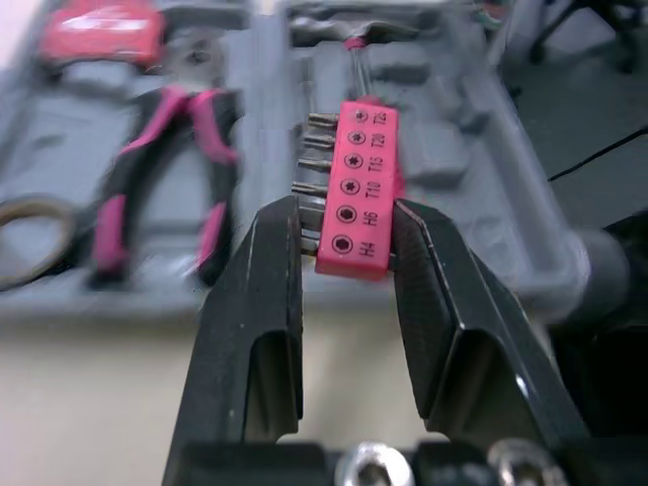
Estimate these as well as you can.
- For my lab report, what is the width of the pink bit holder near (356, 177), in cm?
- 1.7 centimetres
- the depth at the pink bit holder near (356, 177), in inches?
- 3.8 inches
